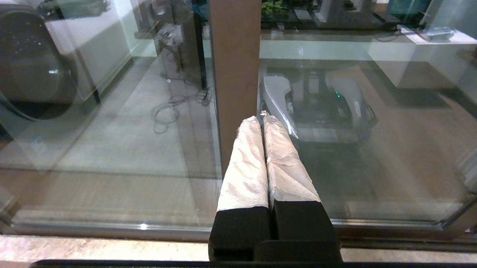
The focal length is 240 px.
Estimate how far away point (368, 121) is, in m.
0.595
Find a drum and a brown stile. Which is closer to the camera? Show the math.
Drum: pixel (29, 71), depth ≈ 50.4 cm
Brown stile: pixel (235, 67), depth ≈ 45.2 cm
Comparison: 45.2 < 50.4
Closer: brown stile
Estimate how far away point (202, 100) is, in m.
0.538
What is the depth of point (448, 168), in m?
0.713
